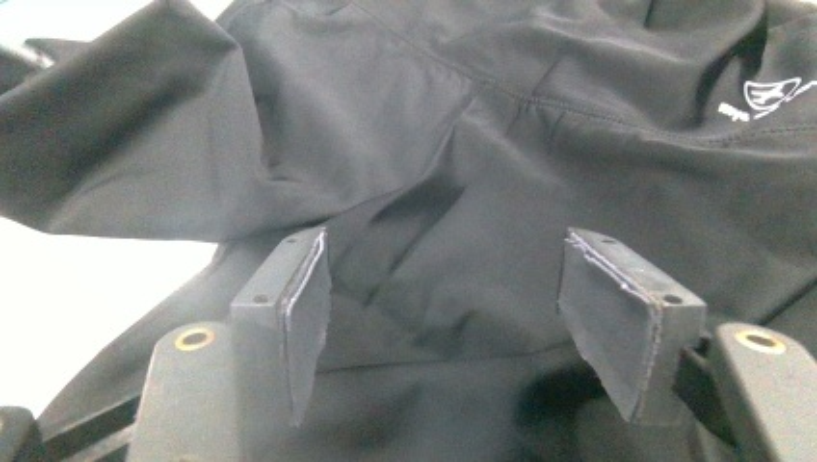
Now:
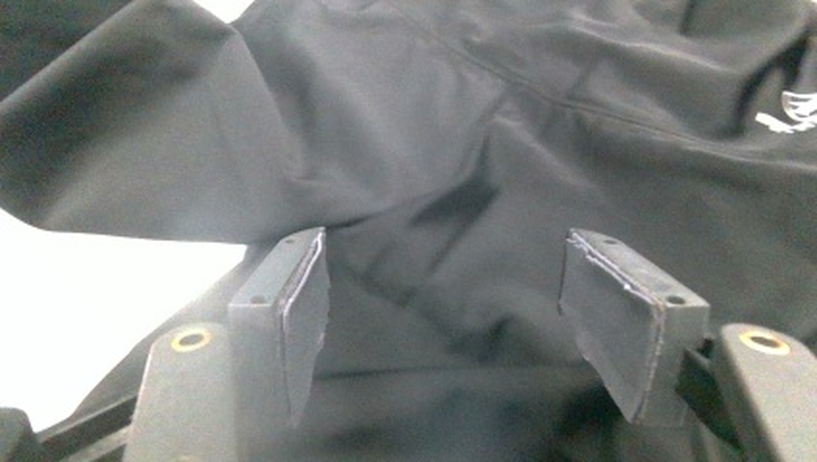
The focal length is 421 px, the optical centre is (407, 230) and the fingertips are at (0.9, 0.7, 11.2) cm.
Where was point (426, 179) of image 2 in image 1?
[392, 178]
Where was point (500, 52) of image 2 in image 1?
[466, 52]
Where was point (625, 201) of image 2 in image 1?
[589, 193]
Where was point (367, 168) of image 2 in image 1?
[333, 168]
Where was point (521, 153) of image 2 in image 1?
[487, 149]
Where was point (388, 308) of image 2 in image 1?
[351, 305]
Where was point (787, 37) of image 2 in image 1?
[744, 29]
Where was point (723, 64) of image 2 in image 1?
[684, 56]
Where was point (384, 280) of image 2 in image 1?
[348, 277]
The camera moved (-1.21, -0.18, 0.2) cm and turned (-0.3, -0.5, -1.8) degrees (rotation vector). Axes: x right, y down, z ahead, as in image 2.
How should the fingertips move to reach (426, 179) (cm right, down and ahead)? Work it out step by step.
Same point in image 1: (392, 178)
Lens distortion: small
With the camera's turn undone = (392, 178) rotated by (0.3, 0.5, 1.8) degrees = (397, 175)
Disparity in x = 397 - 426 = -29 px
Pixels from centre = 397 - 407 = -10 px
Depth = (focal length * move right - pixels from centre * move ahead) / disparity = (421 * (-1.21) - (-10) * 0.2) / (-29) = (-509.41 - (-2)) / (-29) = -507.41 / (-29) = 17.5 cm
Right of the camera = (x - centre x) * depth / focal length = (426 - 407) * 17.5 / 421 = 0.8 cm
Down from the camera = (y - centre y) * depth / focal length = (179 - 230) * 17.5 / 421 = -2.1 cm
Offset = (right, down, depth) - fingertips = (0.8, -2.1, 17.5) - (0.9, 0.7, 11.2) = (-0.1, -2.8, 6.3) cm
Is that point where the fingertips would close? no
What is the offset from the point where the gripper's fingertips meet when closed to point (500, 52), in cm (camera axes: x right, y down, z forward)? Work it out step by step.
Same point in image 1: (466, 52)
Lens distortion: small
With the camera's turn undone = (466, 52) rotated by (0.3, 0.5, 1.8) degrees = (476, 51)
Disparity in x = 476 - 500 = -24 px
Pixels from centre = 476 - 407 = 69 px
Depth = (focal length * move right - pixels from centre * move ahead) / disparity = (421 * (-1.21) - 69 * 0.2) / (-24) = (-509.41 - 13.8) / (-24) = -523.21 / (-24) = 21.8 cm
Right of the camera = (x - centre x) * depth / focal length = (500 - 407) * 21.8 / 421 = 4.8 cm
Down from the camera = (y - centre y) * depth / focal length = (52 - 230) * 21.8 / 421 = -9.2 cm
Offset = (right, down, depth) - fingertips = (4.8, -9.2, 21.8) - (0.9, 0.7, 11.2) = (3.9, -9.9, 10.6) cm
Is that point where the fingertips would close? no
